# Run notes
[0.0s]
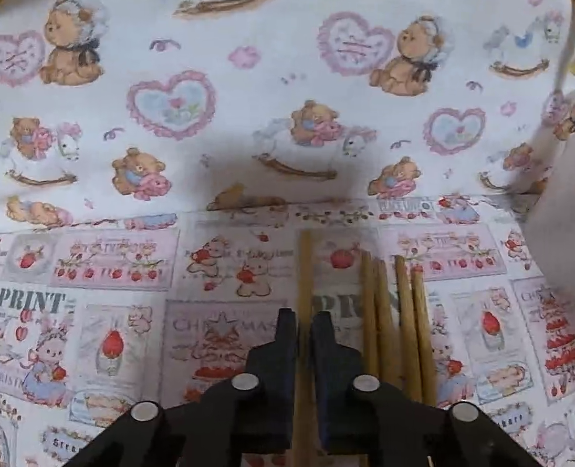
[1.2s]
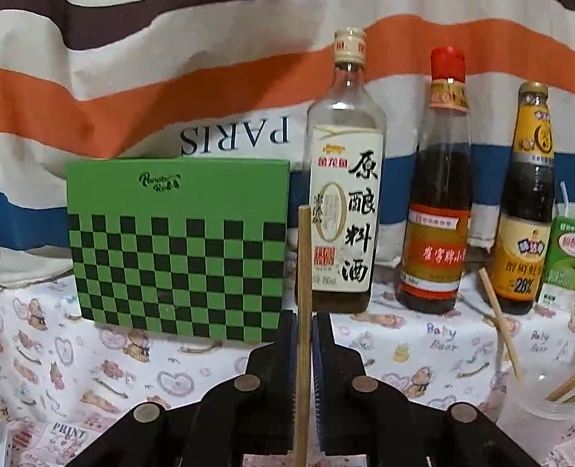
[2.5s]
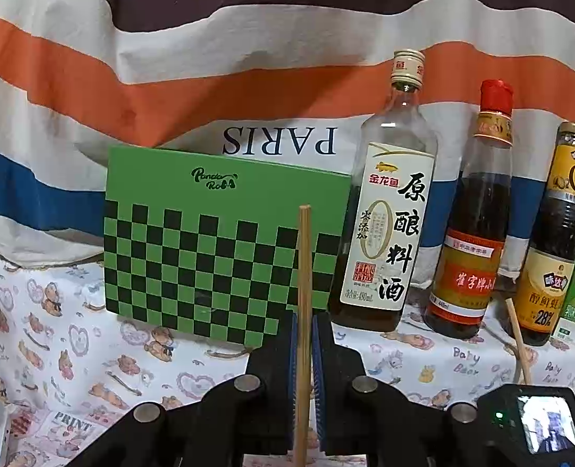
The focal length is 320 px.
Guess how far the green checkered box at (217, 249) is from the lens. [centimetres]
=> 21.4
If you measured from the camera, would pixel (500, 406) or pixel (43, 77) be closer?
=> pixel (500, 406)
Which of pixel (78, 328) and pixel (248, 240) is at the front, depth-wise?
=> pixel (248, 240)
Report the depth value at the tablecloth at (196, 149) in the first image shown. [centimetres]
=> 13.6
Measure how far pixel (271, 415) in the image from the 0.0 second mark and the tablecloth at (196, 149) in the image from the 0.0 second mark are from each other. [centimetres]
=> 11.1
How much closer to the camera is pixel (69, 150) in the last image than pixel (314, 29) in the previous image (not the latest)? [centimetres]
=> 4.8
